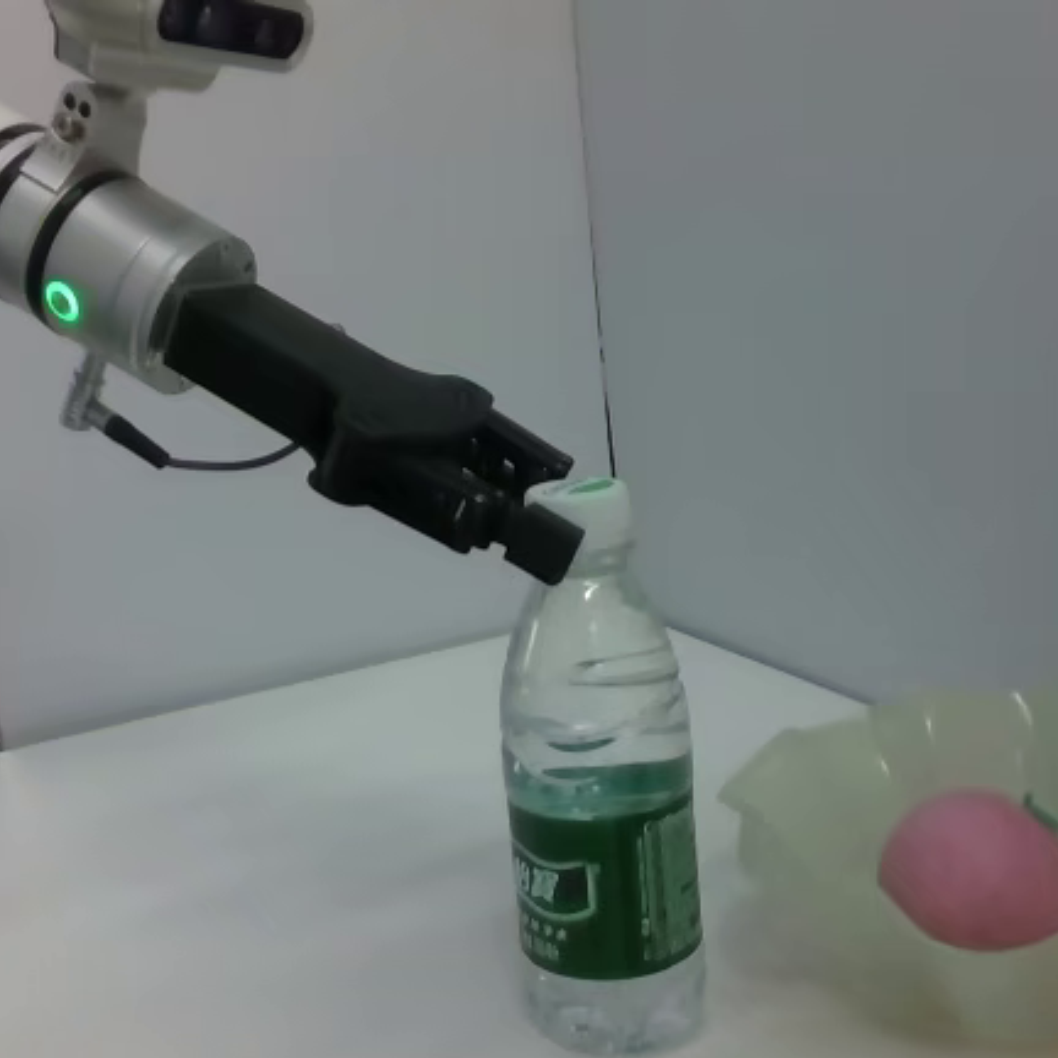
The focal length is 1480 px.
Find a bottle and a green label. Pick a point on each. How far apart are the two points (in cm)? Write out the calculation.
Bottle: at (596, 723), depth ≈ 44.5 cm
Green label: at (606, 887), depth ≈ 45.2 cm
Difference in the image plane ≈ 5.1 cm
Depth difference = 45.2 - 44.5 = 0.7 cm
Distance = sqrt(difference in the image plane^2 + depth difference^2) = sqrt(5.1^2 + 0.7^2) = 5.1 cm
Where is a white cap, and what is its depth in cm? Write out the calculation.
Pixel: (596, 503)
Edge pixels: (576, 481), (586, 554)
Apparent span = sqrt((586 - 576)^2 + (554 - 481)^2) = 74 px
Physical span ≈ 2.2 cm
Distance = focal length * physical span / apparent span = 1480 * 2.2 / 74 = 44.0 cm
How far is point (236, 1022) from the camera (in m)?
0.52
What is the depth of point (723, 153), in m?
0.79
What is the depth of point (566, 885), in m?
0.46
